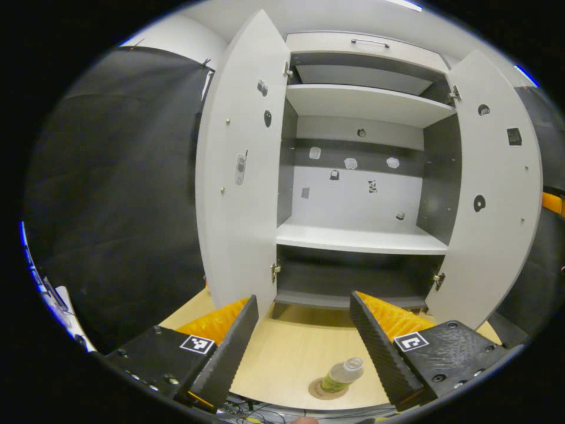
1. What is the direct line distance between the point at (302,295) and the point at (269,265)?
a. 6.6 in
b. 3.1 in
a
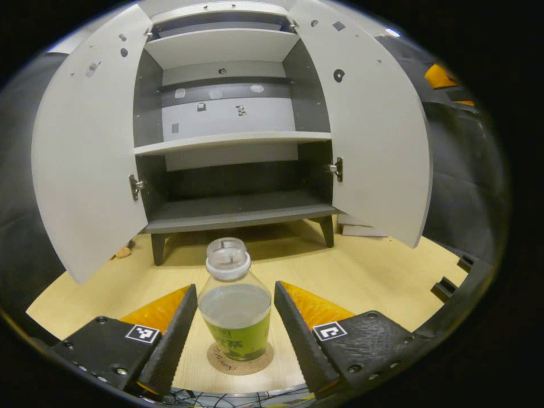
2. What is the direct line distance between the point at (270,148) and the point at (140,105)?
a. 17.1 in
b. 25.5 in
a
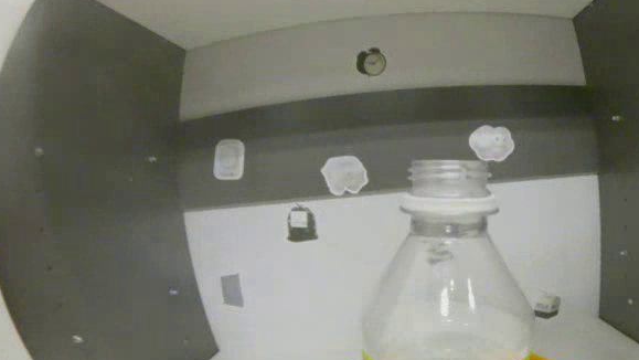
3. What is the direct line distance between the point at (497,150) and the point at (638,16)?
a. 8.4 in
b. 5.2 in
a
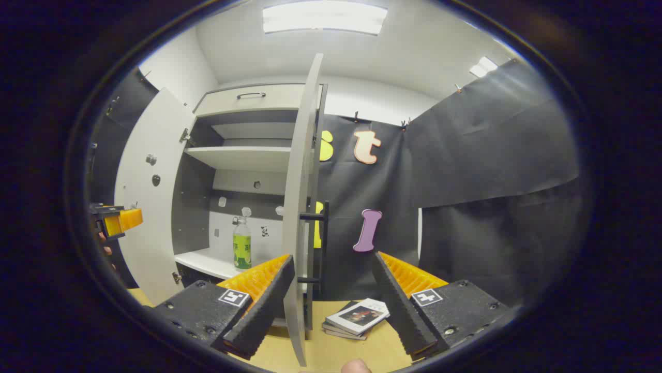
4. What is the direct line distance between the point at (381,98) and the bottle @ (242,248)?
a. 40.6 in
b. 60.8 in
b
